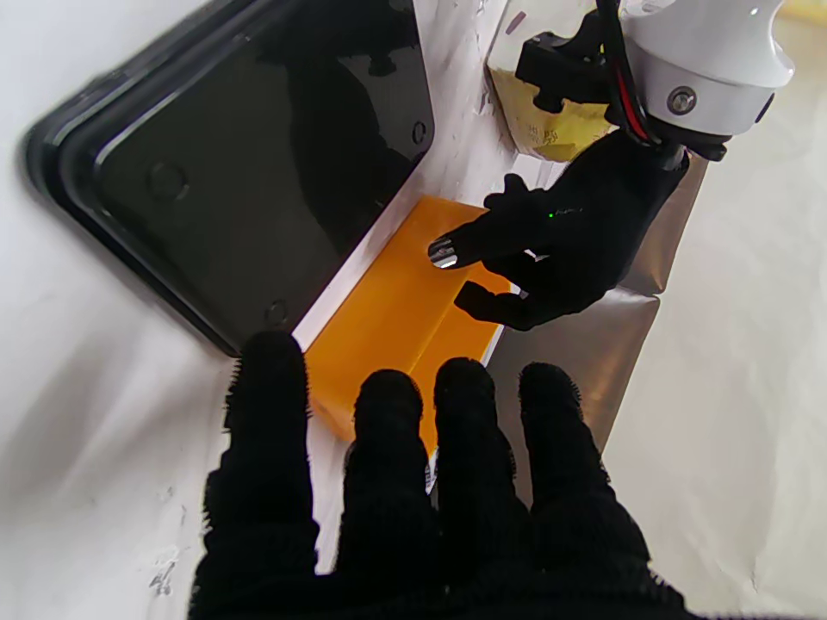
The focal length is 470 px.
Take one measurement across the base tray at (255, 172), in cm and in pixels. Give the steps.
True span ≈ 10.9 cm
Edge pixels: (159, 38), (371, 226)
Span in the image = √((371 − 159)² + (226 − 38)²) = 283 px
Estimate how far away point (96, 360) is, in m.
0.150
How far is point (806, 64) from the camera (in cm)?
82.6
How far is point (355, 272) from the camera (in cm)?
27.2
